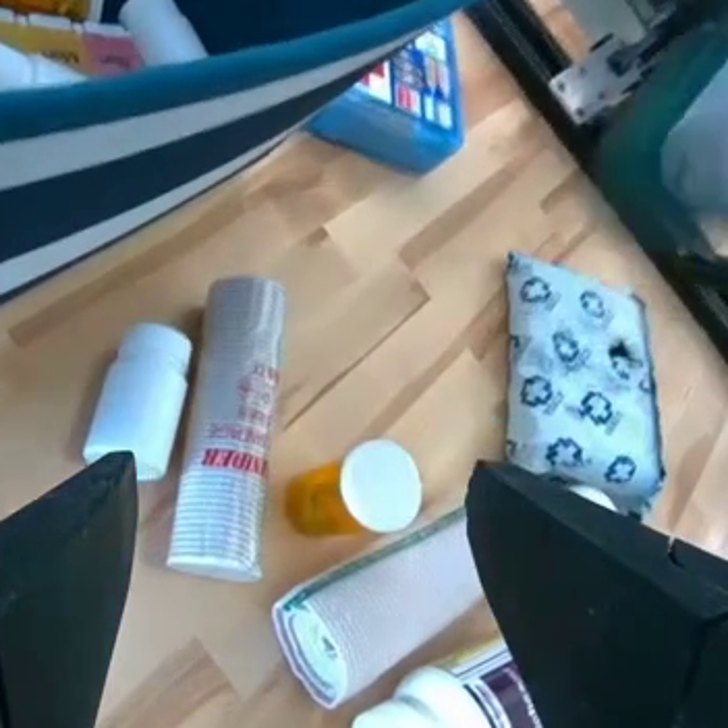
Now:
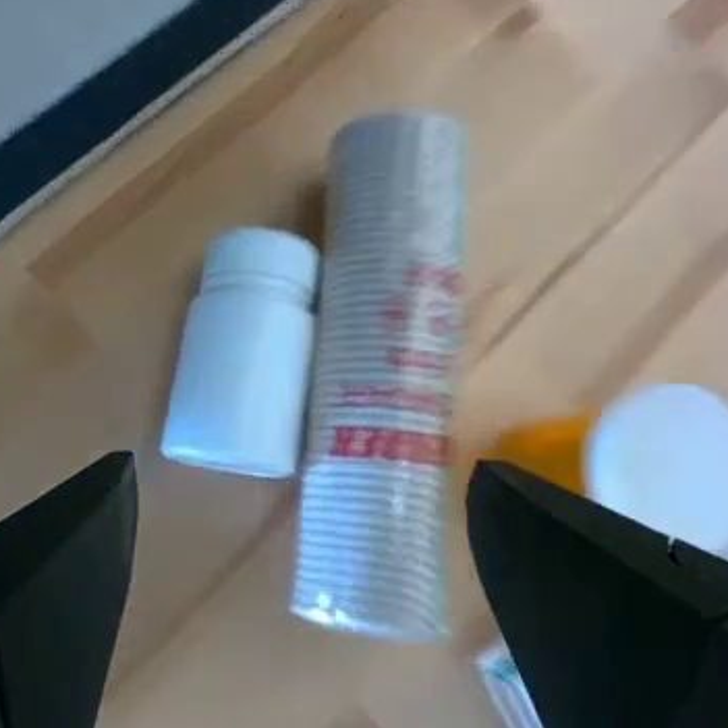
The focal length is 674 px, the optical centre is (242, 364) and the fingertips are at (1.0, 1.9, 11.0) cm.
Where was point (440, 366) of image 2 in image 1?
[267, 421]
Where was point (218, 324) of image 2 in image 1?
[134, 379]
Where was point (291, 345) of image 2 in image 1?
[173, 398]
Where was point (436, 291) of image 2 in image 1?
[267, 379]
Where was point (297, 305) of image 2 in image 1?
[180, 375]
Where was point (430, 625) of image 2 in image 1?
[254, 566]
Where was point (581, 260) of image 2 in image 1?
[344, 378]
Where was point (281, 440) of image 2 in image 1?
[162, 454]
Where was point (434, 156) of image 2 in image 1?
[270, 304]
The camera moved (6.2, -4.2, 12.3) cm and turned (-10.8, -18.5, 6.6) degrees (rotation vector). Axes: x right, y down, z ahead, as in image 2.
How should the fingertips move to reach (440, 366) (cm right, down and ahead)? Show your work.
Same point in image 1: (267, 421)
Lens distortion: small
Without the rotation = (267, 421) rotated by (10.8, 18.5, -6.6) degrees = (496, 275)
Disparity in y = 275 - 366 = -91 px
Pixels from centre = 275 - 364 = -89 px
Depth = (focal length × move down - pixels from centre × move ahead) / disparity = (674 × (-4.2) - (-89) × 12.3) / (-91) = (-2830.8 - (-1094.7)) / (-91) = -1736.1 / (-91) = 19.1 cm
Right of the camera = (x - centre x) × depth / focal length = (440 - 242) × 19.1 / 674 = 5.6 cm
Down from the camera = (y - centre y) × depth / focal length = (366 - 364) × 19.1 / 674 = 0.1 cm
From the fingertips = (right, down, depth) - fingertips = (5.6, 0.1, 19.1) - (1.0, 1.9, 11.0) = (4.6, -1.8, 8.1) cm
If I closed now, would that point be between the fingertips? no
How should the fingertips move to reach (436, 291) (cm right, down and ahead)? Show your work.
Same point in image 1: (267, 379)
Lens distortion: small
Without the rotation = (267, 379) rotated by (10.8, 18.5, -6.6) degrees = (492, 230)
Disparity in y = 230 - 291 = -61 px
Pixels from centre = 230 - 364 = -134 px
Depth = (focal length × move down - pixels from centre × move ahead) / disparity = (674 × (-4.2) - (-134) × 12.3) / (-61) = (-2830.8 - (-1648.2)) / (-61) = -1182.6 / (-61) = 19.4 cm
Right of the camera = (x - centre x) × depth / focal length = (436 - 242) × 19.4 / 674 = 5.6 cm
Down from the camera = (y - centre y) × depth / focal length = (291 - 364) × 19.4 / 674 = -2.1 cm
From the fingertips = (right, down, depth) - fingertips = (5.6, -2.1, 19.4) - (1.0, 1.9, 11.0) = (4.6, -4.0, 8.4) cm
If I closed now, would that point be between the fingertips? no
